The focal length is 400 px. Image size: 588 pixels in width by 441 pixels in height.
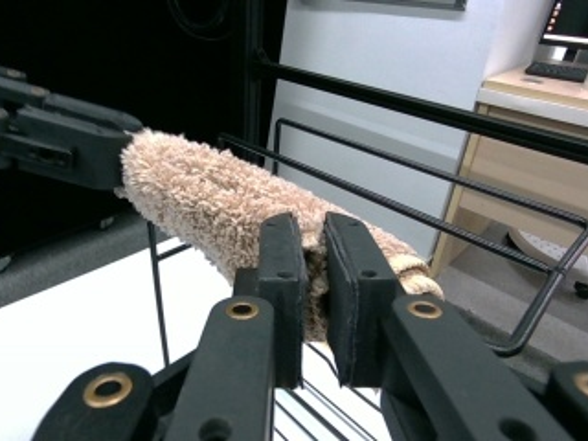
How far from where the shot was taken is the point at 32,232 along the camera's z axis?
139.9 cm

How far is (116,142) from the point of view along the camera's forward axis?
0.493ft

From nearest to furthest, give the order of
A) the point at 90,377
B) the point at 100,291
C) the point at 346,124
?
the point at 90,377, the point at 100,291, the point at 346,124

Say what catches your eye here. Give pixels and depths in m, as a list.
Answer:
- cloth [208, 204]: 0.119 m

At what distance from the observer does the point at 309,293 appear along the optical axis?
95mm

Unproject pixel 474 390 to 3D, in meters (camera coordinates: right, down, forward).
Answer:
(0.024, 0.022, 0.053)

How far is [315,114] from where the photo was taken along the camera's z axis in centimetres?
158.2

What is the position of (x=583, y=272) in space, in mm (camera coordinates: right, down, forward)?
(1008, 183, 1433)

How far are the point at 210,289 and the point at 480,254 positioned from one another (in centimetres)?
143.1

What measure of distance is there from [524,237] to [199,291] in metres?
1.49

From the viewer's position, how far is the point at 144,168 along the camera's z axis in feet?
0.48

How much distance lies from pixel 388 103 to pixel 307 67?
0.58 m

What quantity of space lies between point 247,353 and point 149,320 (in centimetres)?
43.6

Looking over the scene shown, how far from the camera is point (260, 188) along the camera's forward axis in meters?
0.12

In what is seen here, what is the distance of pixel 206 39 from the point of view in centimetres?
136.4

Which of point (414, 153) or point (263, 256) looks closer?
point (263, 256)

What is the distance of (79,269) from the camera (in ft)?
4.69

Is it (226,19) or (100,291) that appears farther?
(226,19)
